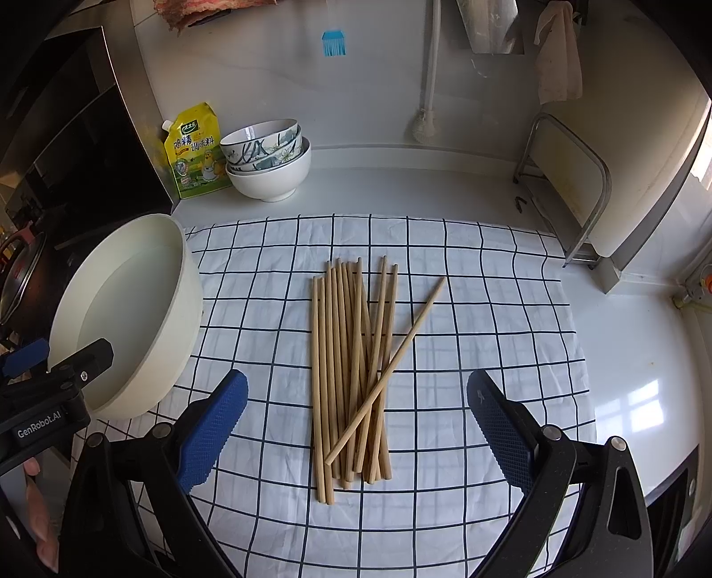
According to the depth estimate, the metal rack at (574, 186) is 272 mm from the camera.
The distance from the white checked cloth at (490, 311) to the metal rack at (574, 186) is 236 mm.
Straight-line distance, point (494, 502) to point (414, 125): 520 mm.
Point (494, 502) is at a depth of 182 mm.
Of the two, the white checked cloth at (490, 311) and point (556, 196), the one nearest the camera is the white checked cloth at (490, 311).
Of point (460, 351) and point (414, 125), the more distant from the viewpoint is point (414, 125).
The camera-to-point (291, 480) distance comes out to 205 mm.
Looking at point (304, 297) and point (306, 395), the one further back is point (304, 297).
